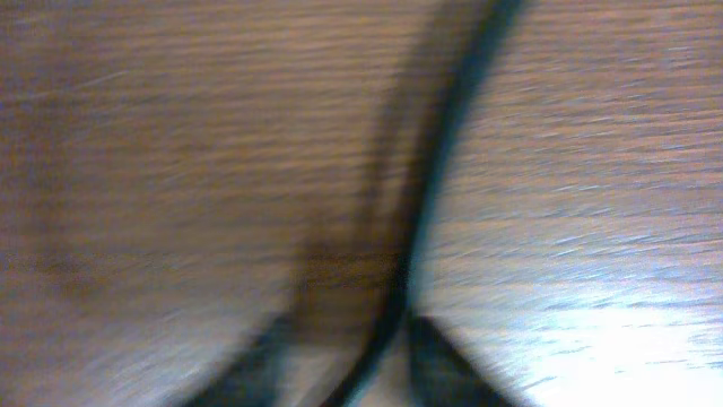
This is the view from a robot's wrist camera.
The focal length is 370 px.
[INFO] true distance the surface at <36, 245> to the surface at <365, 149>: 9.0 centimetres
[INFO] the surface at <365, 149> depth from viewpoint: 9.7 centimetres
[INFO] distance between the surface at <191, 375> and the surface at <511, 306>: 9.0 centimetres
